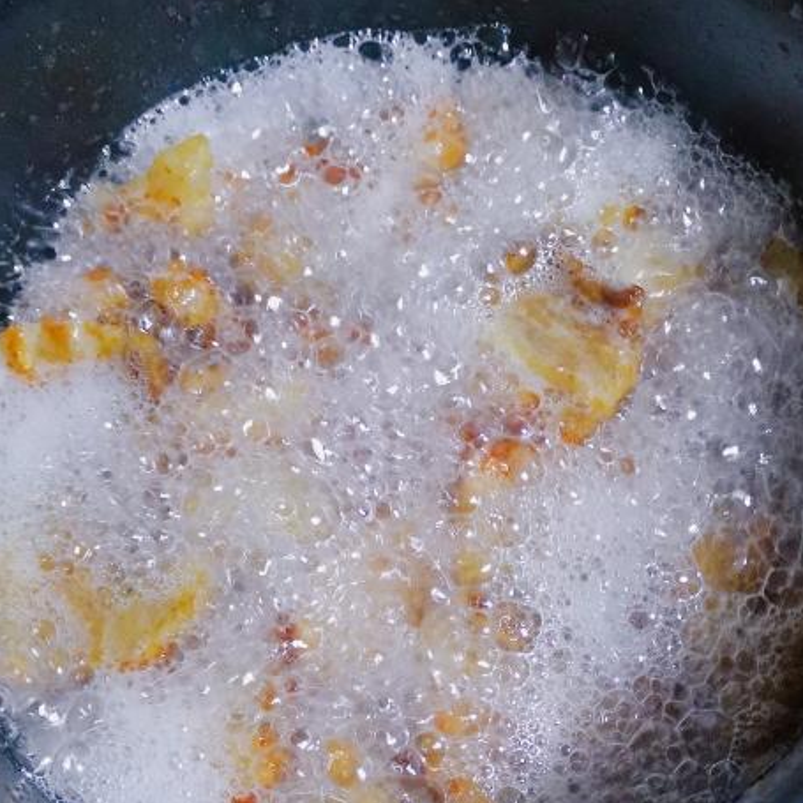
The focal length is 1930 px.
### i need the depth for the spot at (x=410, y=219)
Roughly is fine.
That's 32 cm.

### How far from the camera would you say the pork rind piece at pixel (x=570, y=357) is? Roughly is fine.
It's 31 cm away.

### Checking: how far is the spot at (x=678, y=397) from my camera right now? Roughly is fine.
It's roughly 31 cm from the lens.

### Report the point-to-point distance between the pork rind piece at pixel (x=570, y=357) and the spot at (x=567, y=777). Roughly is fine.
About 7 cm.

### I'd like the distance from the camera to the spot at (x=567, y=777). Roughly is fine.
Close to 29 cm.

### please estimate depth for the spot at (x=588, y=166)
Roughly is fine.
Around 32 cm.

